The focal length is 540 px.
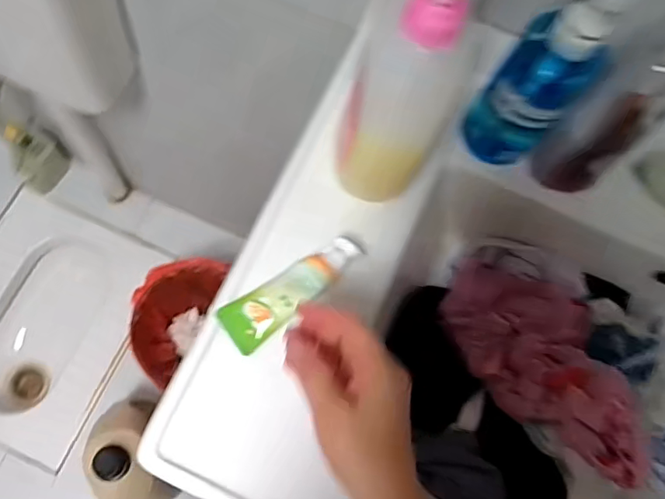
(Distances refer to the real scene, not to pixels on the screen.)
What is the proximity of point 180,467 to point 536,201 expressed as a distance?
1.364ft

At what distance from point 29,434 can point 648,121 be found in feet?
4.316

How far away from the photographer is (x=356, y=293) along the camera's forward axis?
18.30 inches

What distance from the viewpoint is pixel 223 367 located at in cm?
43.1

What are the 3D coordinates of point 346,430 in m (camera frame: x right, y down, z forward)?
(0.007, 0.101, 0.293)

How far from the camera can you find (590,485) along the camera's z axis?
0.445 m

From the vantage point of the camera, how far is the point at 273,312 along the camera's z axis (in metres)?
0.434

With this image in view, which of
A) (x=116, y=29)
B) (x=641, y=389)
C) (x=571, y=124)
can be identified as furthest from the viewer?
(x=116, y=29)

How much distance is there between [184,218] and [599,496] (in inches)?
46.62

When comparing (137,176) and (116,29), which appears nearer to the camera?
(116,29)

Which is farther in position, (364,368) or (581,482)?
(581,482)

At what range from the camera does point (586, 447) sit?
1.479ft

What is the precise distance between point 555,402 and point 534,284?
0.413 ft

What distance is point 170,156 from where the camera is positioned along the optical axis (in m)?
1.456

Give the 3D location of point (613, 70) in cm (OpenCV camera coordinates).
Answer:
(20.6, -13.0, 43.8)

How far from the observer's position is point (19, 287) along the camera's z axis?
51.66 inches

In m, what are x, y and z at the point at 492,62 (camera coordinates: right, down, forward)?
(0.135, -0.159, 0.502)

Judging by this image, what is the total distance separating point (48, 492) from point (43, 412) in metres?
0.183

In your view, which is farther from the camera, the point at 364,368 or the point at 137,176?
the point at 137,176

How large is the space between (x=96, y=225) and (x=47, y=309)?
25.5cm

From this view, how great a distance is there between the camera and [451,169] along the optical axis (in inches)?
21.13

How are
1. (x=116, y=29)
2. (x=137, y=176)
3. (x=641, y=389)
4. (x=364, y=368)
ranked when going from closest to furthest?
(x=364, y=368) < (x=641, y=389) < (x=116, y=29) < (x=137, y=176)

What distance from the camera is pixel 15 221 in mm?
1300
